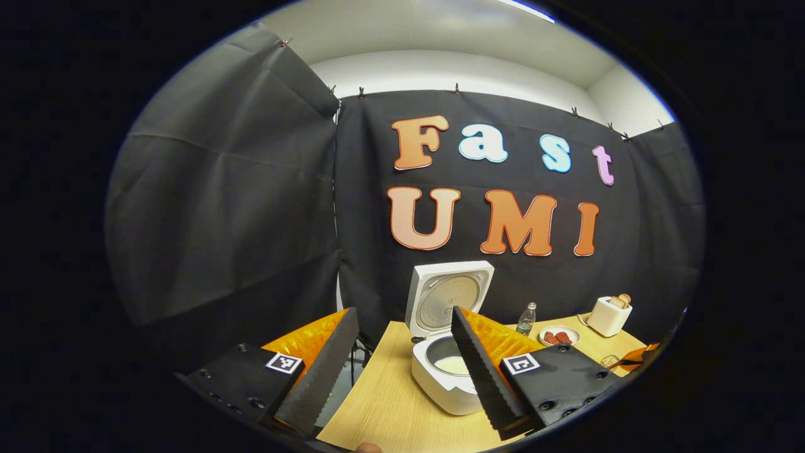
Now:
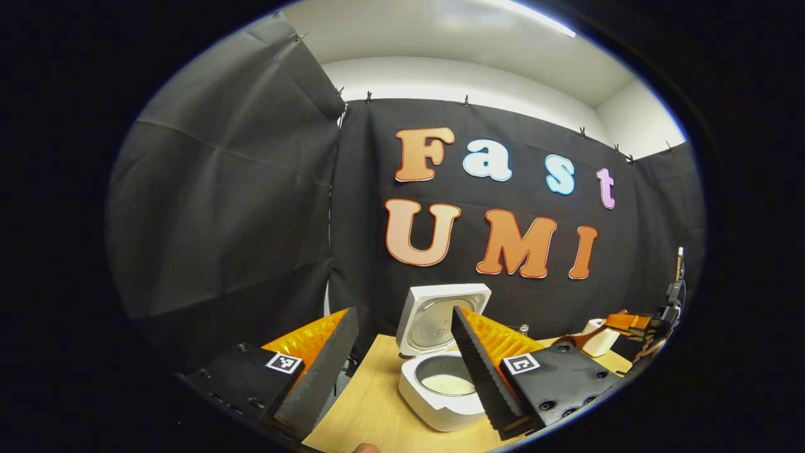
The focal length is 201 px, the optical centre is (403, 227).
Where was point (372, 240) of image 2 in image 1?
[377, 229]
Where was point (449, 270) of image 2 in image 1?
[454, 251]
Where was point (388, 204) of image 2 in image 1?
[390, 192]
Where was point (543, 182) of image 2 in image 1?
[539, 161]
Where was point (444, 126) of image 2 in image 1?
[437, 114]
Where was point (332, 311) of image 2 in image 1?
[345, 301]
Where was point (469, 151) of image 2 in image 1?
[464, 136]
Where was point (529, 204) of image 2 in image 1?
[528, 183]
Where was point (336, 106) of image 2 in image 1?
[330, 103]
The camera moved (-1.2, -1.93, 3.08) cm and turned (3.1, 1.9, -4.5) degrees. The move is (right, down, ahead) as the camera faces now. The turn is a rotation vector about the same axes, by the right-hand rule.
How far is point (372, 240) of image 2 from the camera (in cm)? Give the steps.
Match in image 1: (377, 229)
Lens distortion: small
Without the rotation = (377, 229) rotated by (-3.1, -1.9, 4.5) degrees = (370, 238)
Disparity in x = 370 - 372 = -2 px, too small to triangulate
Estimated depth ≈ 99.3 cm
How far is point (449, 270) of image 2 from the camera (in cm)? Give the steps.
Match in image 1: (454, 251)
Lens distortion: small
Without the rotation = (454, 251) rotated by (-3.1, -1.9, 4.5) degrees = (445, 266)
Disparity in x = 445 - 449 = -4 px, too small to triangulate
Estimated depth ≈ 85.5 cm
